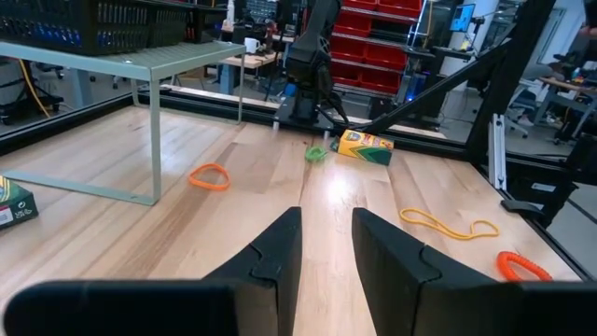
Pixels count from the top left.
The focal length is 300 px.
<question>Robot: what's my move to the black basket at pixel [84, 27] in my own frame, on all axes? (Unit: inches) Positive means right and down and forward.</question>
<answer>[-7.9, -3.3, 7.6]</answer>
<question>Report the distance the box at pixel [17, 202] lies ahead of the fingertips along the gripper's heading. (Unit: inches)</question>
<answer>6.1</answer>
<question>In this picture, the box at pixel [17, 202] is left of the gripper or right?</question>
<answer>left</answer>
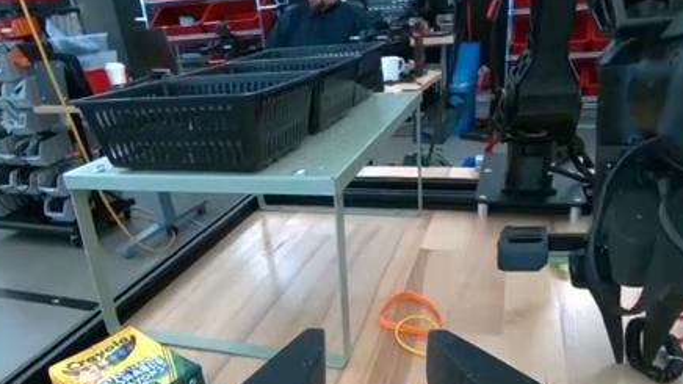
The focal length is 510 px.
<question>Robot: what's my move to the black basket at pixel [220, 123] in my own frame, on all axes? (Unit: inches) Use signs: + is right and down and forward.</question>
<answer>[-3.4, -1.2, 9.8]</answer>
